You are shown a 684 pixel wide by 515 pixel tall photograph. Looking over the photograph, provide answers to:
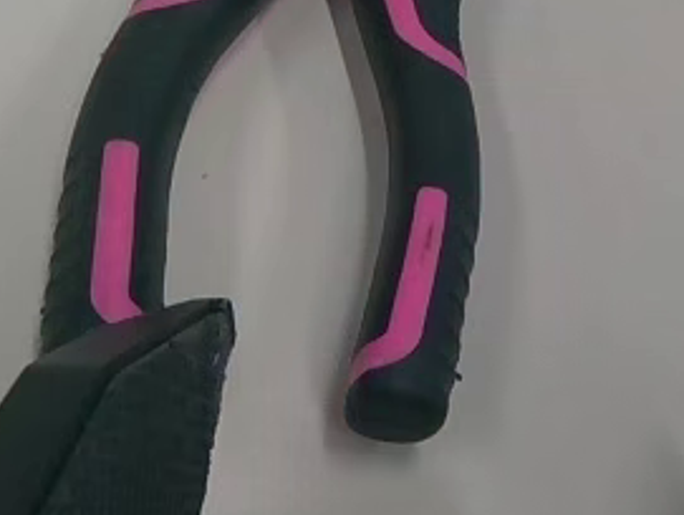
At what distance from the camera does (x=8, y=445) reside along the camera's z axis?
7.0 cm

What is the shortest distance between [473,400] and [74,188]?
57 mm

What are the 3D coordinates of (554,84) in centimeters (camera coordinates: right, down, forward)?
(3.5, -2.9, 16.1)

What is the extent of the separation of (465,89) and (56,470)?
9.8cm

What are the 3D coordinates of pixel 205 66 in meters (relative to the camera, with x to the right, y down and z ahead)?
(-0.019, -0.028, 0.148)

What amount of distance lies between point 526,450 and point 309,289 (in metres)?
0.035

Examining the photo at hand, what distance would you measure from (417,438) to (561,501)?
0.065ft

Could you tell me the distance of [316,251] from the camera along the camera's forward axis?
134 mm

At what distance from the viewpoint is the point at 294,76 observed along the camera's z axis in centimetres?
15.0

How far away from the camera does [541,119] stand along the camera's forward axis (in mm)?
155

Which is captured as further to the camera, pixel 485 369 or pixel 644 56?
pixel 644 56

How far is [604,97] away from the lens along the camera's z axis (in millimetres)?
162

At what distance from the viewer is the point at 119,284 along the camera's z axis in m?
0.122

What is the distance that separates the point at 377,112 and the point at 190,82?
0.094ft

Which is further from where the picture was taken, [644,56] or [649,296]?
[644,56]

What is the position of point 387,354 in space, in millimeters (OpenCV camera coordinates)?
(6, 12, 120)

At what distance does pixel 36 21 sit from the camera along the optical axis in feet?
0.485

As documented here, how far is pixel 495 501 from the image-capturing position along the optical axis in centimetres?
11.9

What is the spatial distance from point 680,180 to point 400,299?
58mm

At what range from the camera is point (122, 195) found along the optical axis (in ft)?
0.421
